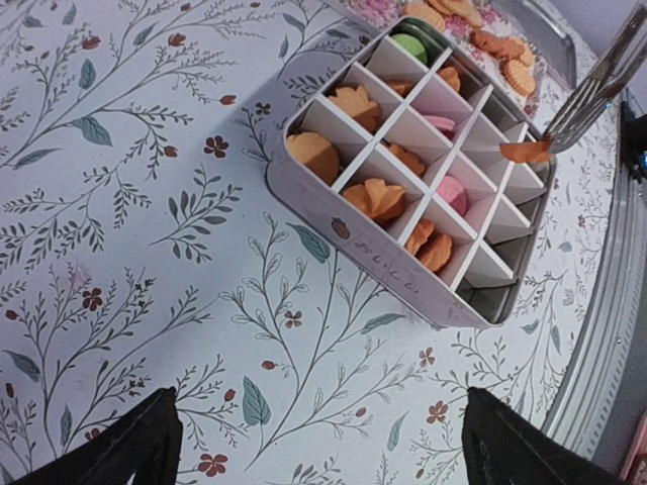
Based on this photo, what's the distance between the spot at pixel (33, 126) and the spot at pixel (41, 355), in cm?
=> 15.9 centimetres
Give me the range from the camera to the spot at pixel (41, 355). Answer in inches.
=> 6.2 inches
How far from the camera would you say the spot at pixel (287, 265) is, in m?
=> 0.218 metres
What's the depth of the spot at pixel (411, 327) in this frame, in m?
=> 0.234 metres
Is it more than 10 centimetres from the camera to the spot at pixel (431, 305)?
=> Yes
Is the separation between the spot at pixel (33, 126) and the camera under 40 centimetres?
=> Yes
